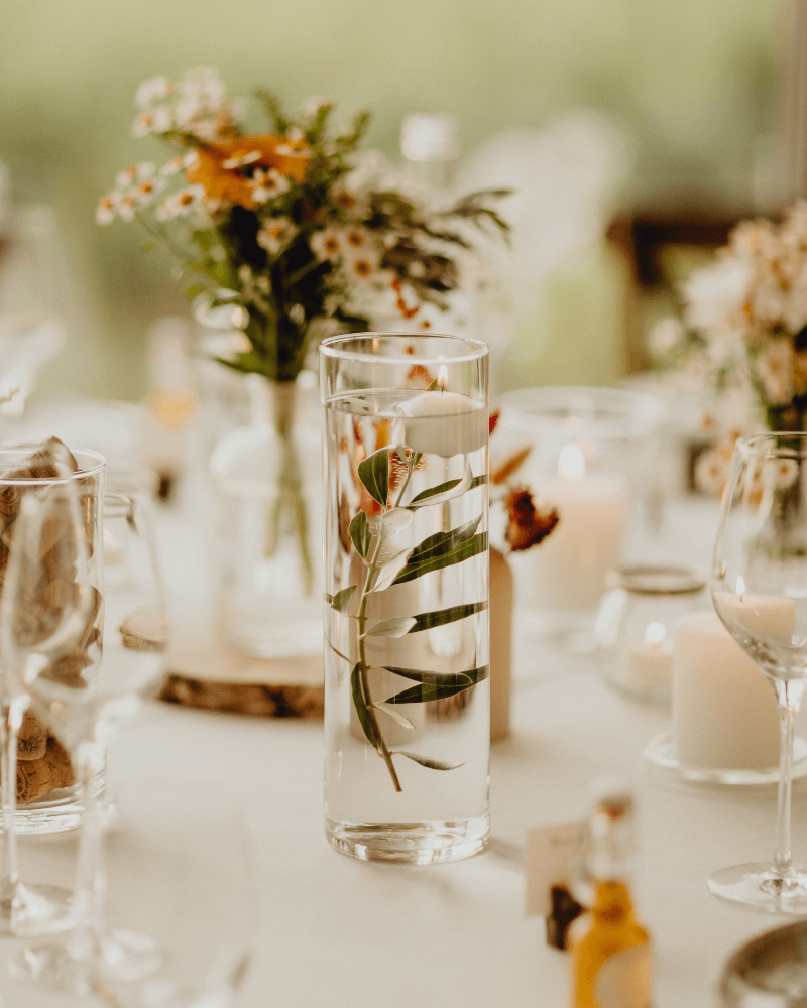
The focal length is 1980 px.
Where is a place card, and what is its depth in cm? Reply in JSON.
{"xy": [551, 861], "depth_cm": 81.3}
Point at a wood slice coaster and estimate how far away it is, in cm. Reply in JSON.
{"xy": [240, 680], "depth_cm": 106.8}
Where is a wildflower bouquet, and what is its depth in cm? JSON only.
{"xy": [287, 223], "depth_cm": 106.3}
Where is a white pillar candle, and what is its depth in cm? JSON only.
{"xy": [578, 537], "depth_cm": 123.2}
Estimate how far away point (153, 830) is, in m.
0.75
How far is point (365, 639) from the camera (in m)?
0.87
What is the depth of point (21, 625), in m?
0.76
